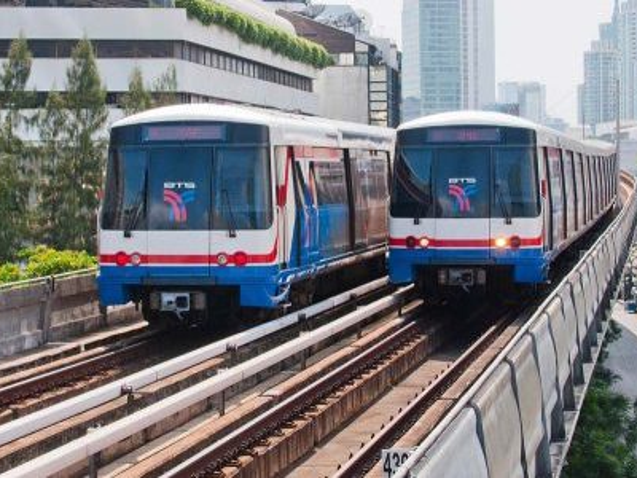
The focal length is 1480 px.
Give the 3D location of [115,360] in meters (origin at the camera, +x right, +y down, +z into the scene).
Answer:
(-2.46, 1.47, 17.94)

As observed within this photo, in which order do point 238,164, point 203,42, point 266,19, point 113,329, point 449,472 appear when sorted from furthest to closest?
point 266,19 > point 203,42 > point 113,329 > point 238,164 > point 449,472

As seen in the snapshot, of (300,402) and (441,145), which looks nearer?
(300,402)

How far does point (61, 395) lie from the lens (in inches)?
614

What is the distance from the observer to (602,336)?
2765cm

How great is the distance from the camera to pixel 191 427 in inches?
583

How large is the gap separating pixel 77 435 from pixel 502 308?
12.5 m

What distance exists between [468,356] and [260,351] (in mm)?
2704

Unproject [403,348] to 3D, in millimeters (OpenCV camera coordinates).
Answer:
(1156, 1480, 20006)

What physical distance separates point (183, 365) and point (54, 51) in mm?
44529

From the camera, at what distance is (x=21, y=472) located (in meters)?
10.1

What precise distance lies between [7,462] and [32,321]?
732 cm

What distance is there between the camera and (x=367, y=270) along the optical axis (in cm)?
2780

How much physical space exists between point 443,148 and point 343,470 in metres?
10.6

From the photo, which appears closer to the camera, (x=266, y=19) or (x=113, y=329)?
(x=113, y=329)

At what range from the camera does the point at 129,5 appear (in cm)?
5934

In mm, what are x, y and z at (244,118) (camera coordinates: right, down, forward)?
(-943, -1532, 18848)

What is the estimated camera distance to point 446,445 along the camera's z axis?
7.88 meters

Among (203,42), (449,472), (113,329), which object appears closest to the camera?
(449,472)

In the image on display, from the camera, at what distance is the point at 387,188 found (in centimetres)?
2710

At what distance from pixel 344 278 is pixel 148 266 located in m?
7.62

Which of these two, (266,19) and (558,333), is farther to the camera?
(266,19)

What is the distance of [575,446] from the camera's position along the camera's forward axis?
33.4 metres
